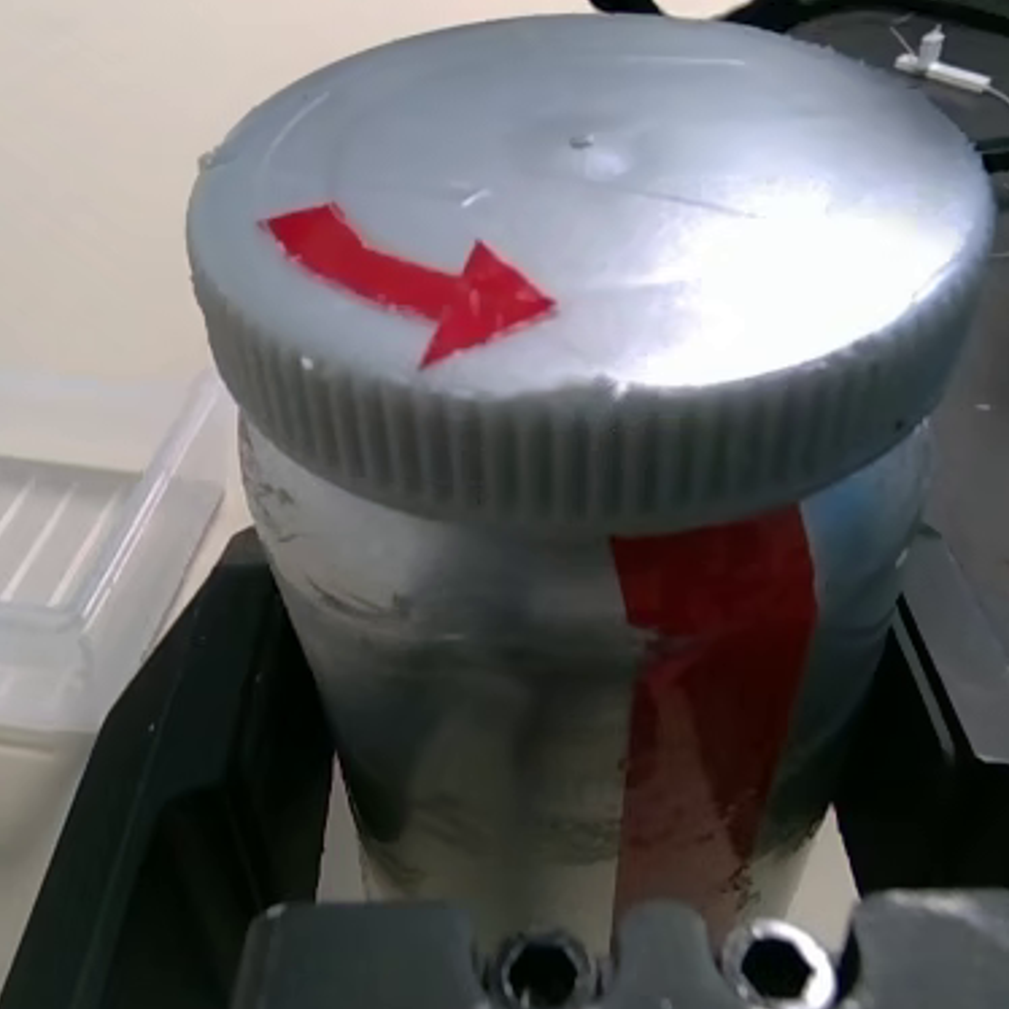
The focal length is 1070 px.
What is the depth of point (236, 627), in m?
0.10
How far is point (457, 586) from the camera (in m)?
0.07
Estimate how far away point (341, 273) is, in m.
0.07
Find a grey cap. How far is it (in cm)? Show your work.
Location: (578, 268)
Edges: (195, 273), (977, 273)
Size in the image = 977 - 195 = 782 px
Real size ≈ 5.3 cm
Distance from the camera = focal length * real size / size in the image = 1070 * 5.3 / 782 = 7.3 cm
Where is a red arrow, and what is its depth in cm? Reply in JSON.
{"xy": [476, 303], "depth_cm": 6.9}
